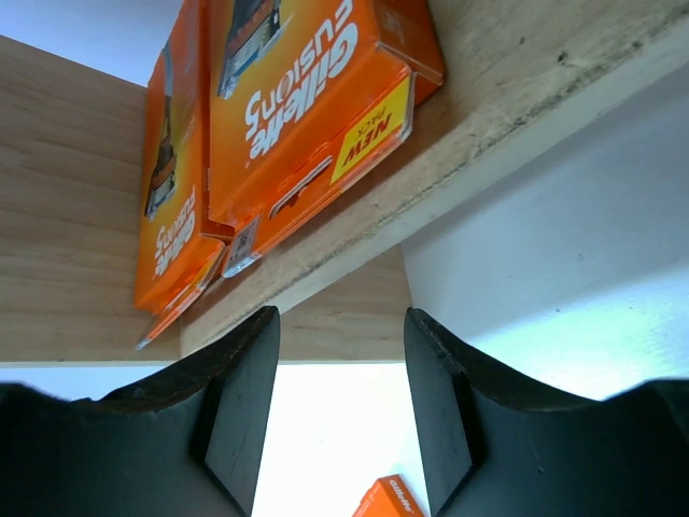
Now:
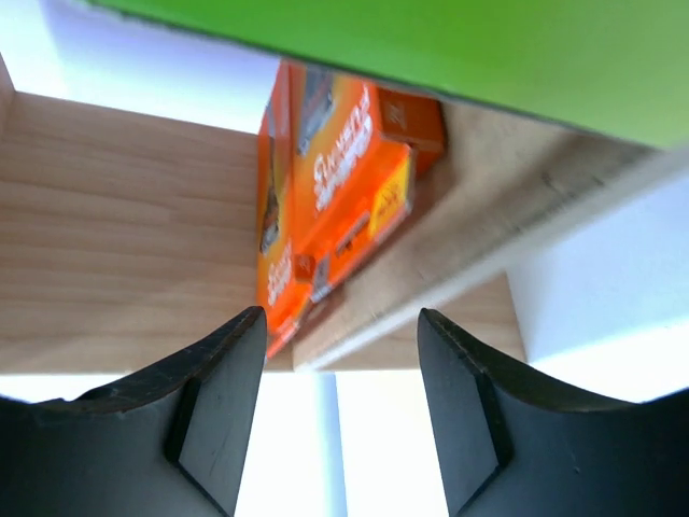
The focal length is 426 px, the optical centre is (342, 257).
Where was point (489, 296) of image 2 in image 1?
[389, 287]
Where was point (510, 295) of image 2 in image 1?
[408, 287]
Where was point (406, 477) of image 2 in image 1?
[291, 489]
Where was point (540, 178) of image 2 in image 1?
[555, 60]
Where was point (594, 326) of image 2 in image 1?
[490, 312]
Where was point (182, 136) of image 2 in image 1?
[43, 68]
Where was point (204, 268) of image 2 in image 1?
[66, 231]
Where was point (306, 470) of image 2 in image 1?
hidden
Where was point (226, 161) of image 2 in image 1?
[104, 109]
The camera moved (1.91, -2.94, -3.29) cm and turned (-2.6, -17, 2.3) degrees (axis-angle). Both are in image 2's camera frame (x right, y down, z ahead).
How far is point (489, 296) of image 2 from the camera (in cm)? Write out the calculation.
Same point in image 1: (389, 287)
Lens distortion: small
With the camera's turn undone = (389, 287) rotated by (2.6, 17, -2.3) degrees = (526, 264)
Shift in x = 526 - 489 = 37 px
Pixels from centre = 526 - 342 = 184 px
Depth = (focal length · move right - pixels from centre · move ahead) / shift = (426 · 1.91 - 184 · (-3.29)) / 37 = (813.66 - (-605.36)) / 37 = 1419.02 / 37 = 38.4 cm
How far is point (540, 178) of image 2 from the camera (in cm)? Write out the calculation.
Same point in image 1: (555, 60)
Lens distortion: small
With the camera's turn undone = (555, 60) rotated by (2.6, 17, -2.3) degrees = (745, -28)
Shift in y = -28 - 178 = -206 px
Pixels from centre = -28 - 257 = -285 px
Depth = (focal length · move down - pixels from centre · move ahead) / shift = (426 · (-2.94) - (-285) · (-3.29)) / (-206) = (-1252.44 - 937.65) / (-206) = -2190.09 / (-206) = 10.6 cm
